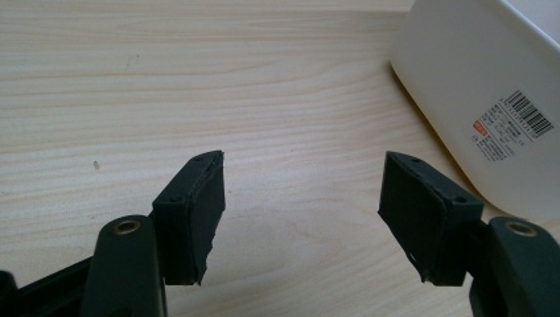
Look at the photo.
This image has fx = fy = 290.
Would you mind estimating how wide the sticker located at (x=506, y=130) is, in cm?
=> 3.5 cm
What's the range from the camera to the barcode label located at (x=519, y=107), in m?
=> 0.143 m
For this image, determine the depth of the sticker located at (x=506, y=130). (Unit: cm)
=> 15.1 cm
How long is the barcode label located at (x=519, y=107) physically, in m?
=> 0.023 m
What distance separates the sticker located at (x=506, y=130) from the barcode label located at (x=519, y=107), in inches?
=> 0.5 in
